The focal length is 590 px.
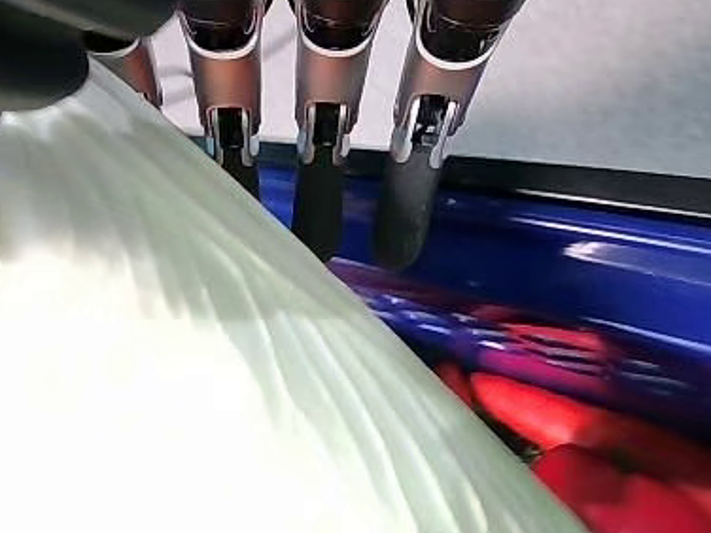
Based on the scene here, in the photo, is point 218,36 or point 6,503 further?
point 218,36

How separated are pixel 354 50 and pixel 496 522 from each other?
10.5 centimetres

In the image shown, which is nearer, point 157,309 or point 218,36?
point 157,309

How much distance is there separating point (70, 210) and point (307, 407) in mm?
62

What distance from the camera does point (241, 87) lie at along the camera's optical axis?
146 mm

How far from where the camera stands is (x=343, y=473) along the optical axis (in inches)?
4.32

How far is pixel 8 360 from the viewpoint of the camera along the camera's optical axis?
99mm

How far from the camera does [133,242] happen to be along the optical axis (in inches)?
4.25

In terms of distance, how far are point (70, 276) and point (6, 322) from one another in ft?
0.047

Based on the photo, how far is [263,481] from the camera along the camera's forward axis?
0.105 m

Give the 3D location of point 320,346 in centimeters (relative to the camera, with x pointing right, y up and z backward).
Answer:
(-0.7, -1.6, -11.5)

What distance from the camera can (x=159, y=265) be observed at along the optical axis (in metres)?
0.105

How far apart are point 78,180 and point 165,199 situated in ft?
0.070

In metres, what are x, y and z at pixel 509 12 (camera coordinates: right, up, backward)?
(0.029, 0.048, -0.125)

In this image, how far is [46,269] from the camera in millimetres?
111

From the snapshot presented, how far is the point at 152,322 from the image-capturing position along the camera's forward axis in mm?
102
